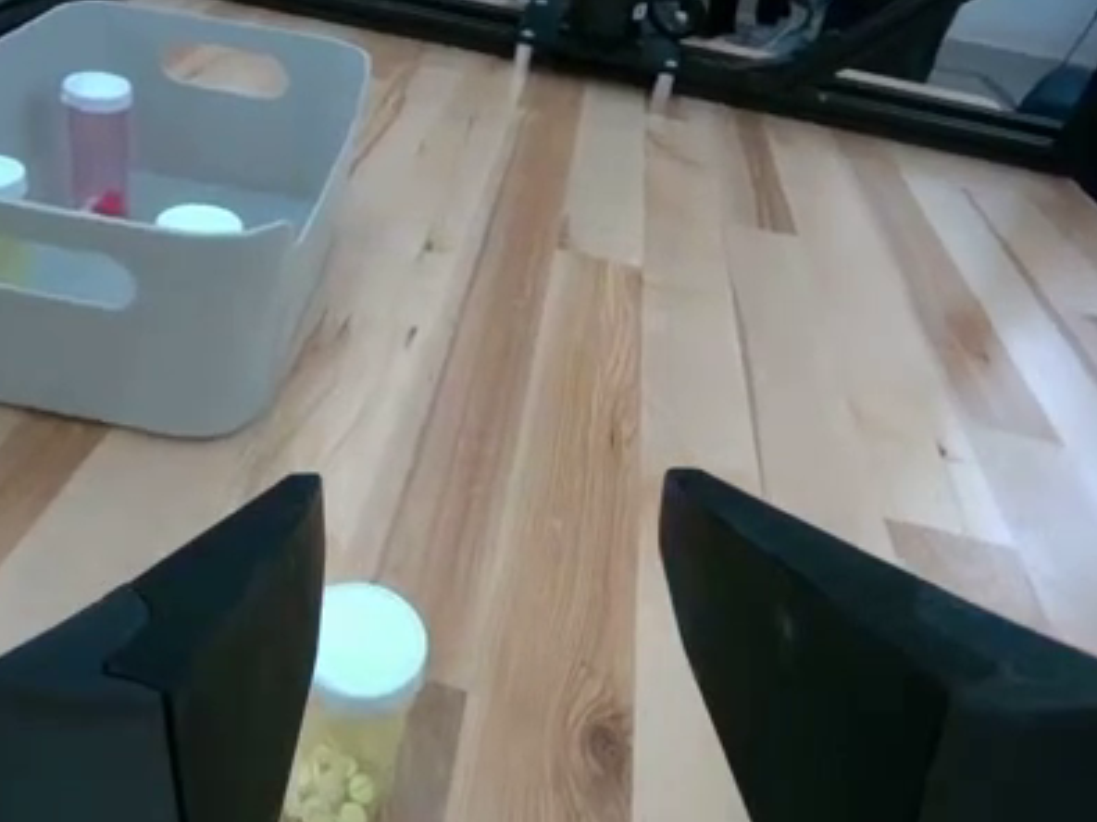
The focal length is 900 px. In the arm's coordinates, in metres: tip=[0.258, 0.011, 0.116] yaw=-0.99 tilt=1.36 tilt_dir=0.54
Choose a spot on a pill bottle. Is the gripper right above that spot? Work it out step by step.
Pill bottle: at (373, 634)
Going straight down, the gripper lands: below the picture
Gap right in the picture: about -0.008 m
Gap up in the picture: about 0.042 m
Picture right, in the arm's axes = (cos(yaw), sin(yaw)) = (cos(-0.99), sin(-0.99)) = (0.549, -0.836)
Picture up, in the arm's axes = (-sin(yaw), cos(yaw)) = (0.836, 0.549)
Move = gap right * picture right + gap up * picture up = -0.008 * (0.549, -0.836) + 0.042 * (0.836, 0.549) = (0.031, 0.030) m
New position = tip + move = (0.258, 0.011) + (0.031, 0.030) = (0.289, 0.041) m
Length of the move = sqrt(0.031^2 + 0.030^2) = 0.043 m
Lined up (within 0.02 m)? 0.043 >= 0.02, so no
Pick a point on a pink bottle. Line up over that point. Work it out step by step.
Pink bottle: at (95, 93)
Going straight down, the gripper lands: below the picture
Gap right in the picture: about -0.136 m
Gap up in the picture: about 0.283 m
Picture right, in the arm's axes = (cos(yaw), sin(yaw)) = (cos(-0.99), sin(-0.99)) = (0.549, -0.836)
Picture up, in the arm's axes = (-sin(yaw), cos(yaw)) = (0.836, 0.549)
Move = gap right * picture right + gap up * picture up = -0.136 * (0.549, -0.836) + 0.283 * (0.836, 0.549) = (0.162, 0.269) m
New position = tip + move = (0.258, 0.011) + (0.162, 0.269) = (0.420, 0.280) m
Length of the move = sqrt(0.162^2 + 0.269^2) = 0.314 m
Already lined up (within 0.02 m)? 0.314 >= 0.02, so no
